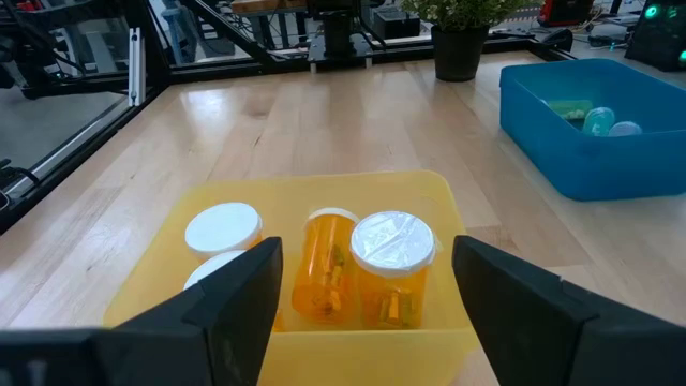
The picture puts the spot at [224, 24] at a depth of 25.5 inches.
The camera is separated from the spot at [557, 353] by 2.5 inches.
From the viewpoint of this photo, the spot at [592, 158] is 10.7 inches away.
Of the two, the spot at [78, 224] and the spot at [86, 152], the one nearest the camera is the spot at [78, 224].
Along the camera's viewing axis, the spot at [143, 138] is 19.1 inches out.
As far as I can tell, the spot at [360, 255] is 7.3 inches from the camera.
